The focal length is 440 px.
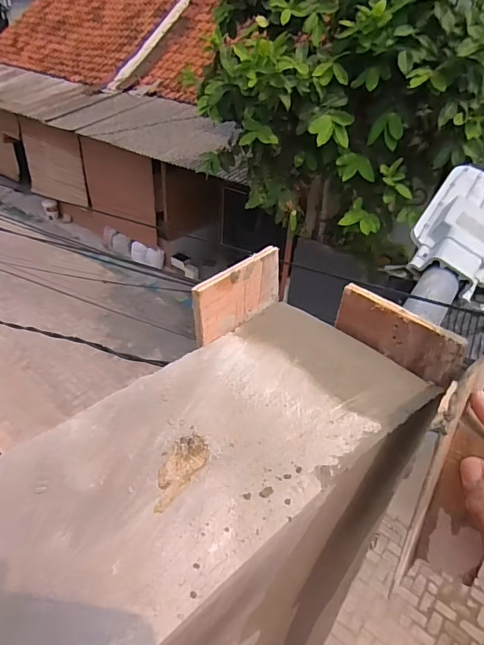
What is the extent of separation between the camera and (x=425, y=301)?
1.953 feet

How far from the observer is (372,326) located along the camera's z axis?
1.158 feet

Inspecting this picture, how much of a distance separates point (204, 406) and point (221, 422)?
0.058ft

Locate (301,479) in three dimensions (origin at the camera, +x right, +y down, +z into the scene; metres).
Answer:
(0.034, 0.090, 0.250)

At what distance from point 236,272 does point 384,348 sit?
0.442 ft

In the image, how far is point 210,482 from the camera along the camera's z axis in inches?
9.58

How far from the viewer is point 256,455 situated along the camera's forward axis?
0.260 m

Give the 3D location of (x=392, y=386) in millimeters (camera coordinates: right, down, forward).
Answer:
(110, 47, 319)

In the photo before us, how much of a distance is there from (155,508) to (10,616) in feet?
0.241

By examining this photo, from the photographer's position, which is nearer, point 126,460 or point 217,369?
point 126,460

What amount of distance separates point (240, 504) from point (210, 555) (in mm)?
31

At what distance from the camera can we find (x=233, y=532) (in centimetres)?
22.1

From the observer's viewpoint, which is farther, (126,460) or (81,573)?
(126,460)

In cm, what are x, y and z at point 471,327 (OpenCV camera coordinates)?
(38.6, 0.9, 73.4)

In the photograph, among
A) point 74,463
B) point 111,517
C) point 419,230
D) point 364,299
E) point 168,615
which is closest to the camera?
point 168,615

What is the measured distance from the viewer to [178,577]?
0.661 ft

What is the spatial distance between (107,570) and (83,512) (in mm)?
33

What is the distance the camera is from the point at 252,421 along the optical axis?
281 millimetres

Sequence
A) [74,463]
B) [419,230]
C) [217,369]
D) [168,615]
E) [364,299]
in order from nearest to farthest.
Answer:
[168,615] → [74,463] → [217,369] → [364,299] → [419,230]

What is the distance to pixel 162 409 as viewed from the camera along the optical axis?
0.925 feet

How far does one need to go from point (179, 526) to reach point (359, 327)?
0.216 meters

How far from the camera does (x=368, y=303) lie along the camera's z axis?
1.147 ft

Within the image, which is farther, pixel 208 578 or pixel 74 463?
pixel 74 463
